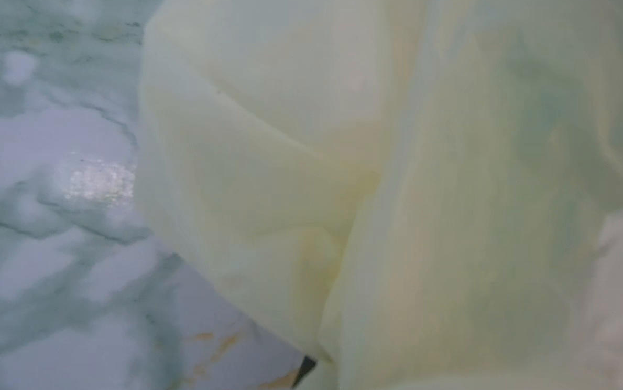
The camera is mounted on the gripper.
Pixel 149,65 — depth? (Unit: cm)
=> 10.7 cm
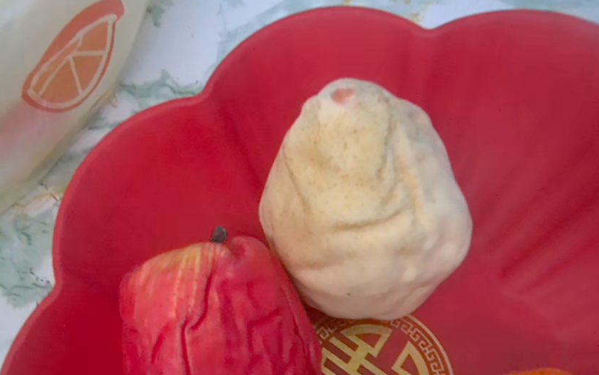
Pixel 39,247 — depth? (Unit: cm)
=> 21.8 cm
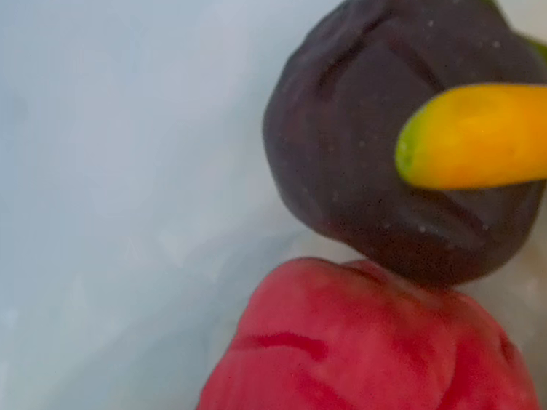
Pixel 297,404 — depth? (Unit: cm)
=> 7.8 cm
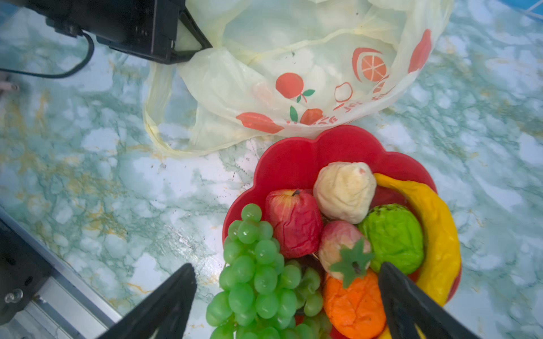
Pixel 175,137 — depth? (Unit: cm)
=> 27.3 cm
